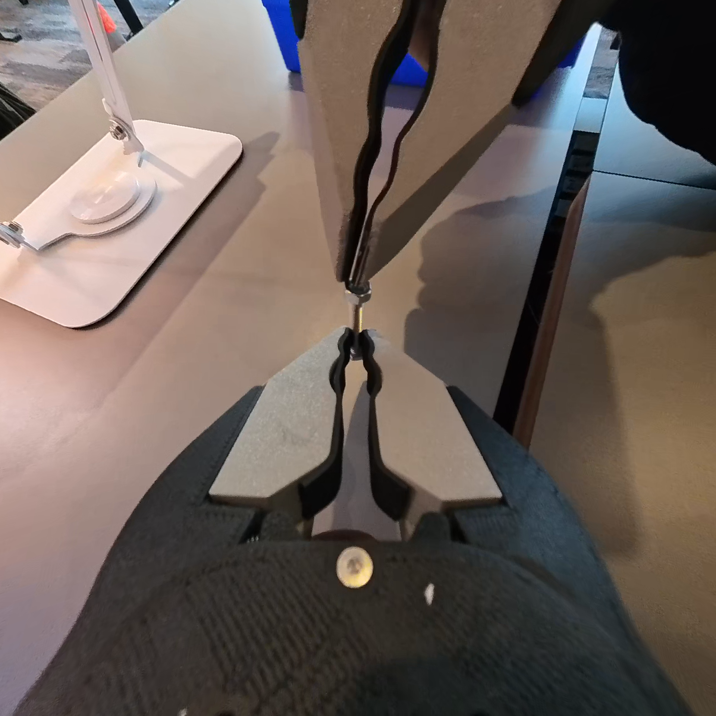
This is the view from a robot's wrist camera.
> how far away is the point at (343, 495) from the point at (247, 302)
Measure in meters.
about 0.14 m
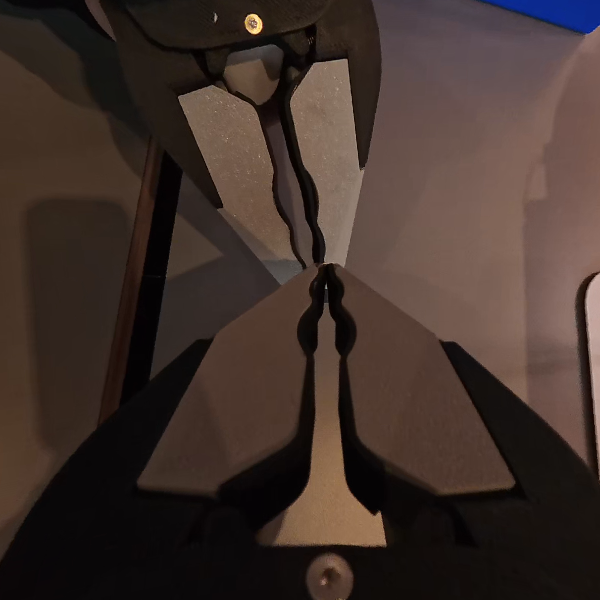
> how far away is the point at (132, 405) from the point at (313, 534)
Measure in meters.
about 0.17 m
